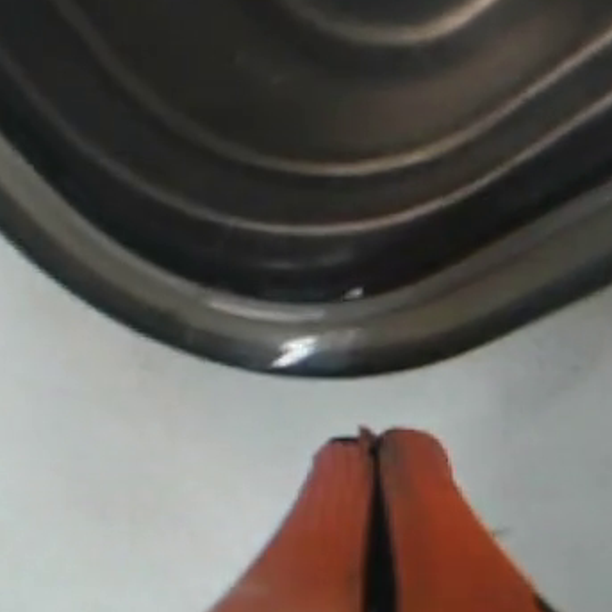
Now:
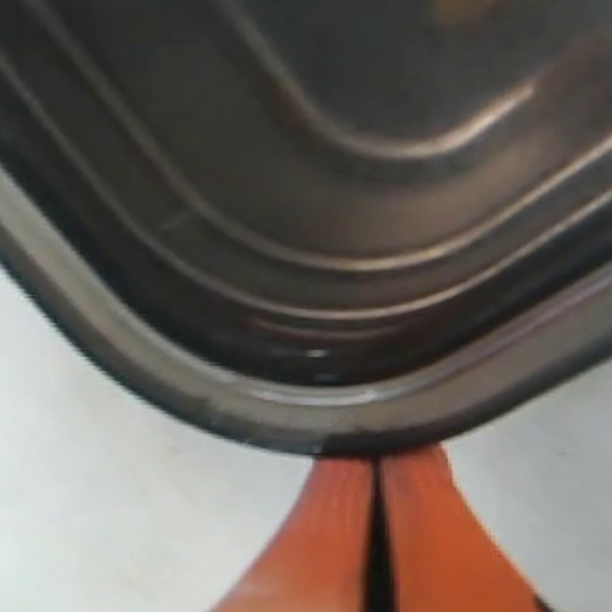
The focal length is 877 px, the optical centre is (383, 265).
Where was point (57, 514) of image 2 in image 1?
[21, 436]
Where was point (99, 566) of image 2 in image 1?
[69, 490]
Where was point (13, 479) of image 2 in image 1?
out of view
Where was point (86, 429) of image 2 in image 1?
[47, 344]
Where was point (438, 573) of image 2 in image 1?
moved
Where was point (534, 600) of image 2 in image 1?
on the gripper
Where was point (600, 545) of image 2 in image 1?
out of view
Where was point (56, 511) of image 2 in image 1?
[19, 432]
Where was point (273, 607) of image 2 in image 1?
on the gripper
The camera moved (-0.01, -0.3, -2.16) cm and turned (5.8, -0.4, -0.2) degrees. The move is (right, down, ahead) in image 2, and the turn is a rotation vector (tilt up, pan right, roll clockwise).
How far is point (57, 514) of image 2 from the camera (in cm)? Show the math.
Same point in image 1: (21, 436)
Lens distortion: small
With the camera's turn undone = (21, 436) rotated by (-5.8, 0.4, 0.2) degrees = (18, 528)
Disparity in x = 18 - 57 = -39 px
Pixels from centre = 18 - 383 = -365 px
Depth = (focal length · move right - pixels from centre · move ahead) / disparity = (877 · (-0.01) - (-365) · (-2.16)) / (-39) = (-8.77 - 788.4) / (-39) = -797.17 / (-39) = 20.4 cm
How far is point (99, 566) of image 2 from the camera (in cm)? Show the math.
Same point in image 1: (69, 490)
Lens distortion: small
With the camera's turn undone = (69, 490) rotated by (-5.8, 0.4, 0.2) degrees = (65, 586)
Disparity in x = 65 - 99 = -34 px
Pixels from centre = 65 - 383 = -318 px
Depth = (focal length · move right - pixels from centre · move ahead) / disparity = (877 · (-0.01) - (-318) · (-2.16)) / (-34) = (-8.77 - 686.88) / (-34) = -695.65 / (-34) = 20.5 cm
